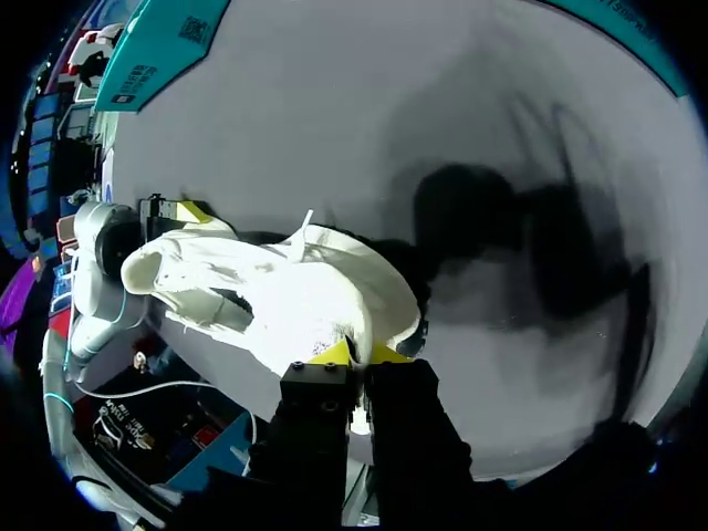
How far does the spot at pixel (492, 409) lie from the point of view of this shot? Give it in centimeters. Reply in plain English.

About 17.0 centimeters from the camera.

Which is closer to the camera if you compare the spot at pixel (386, 205) and the spot at pixel (453, 144)? Reply in plain English.

I'd say the spot at pixel (453, 144).

I want to know how far the spot at pixel (385, 364) is from the camera. Give it in centimeters. Reply in plain English.

Maybe 8.5 centimeters.

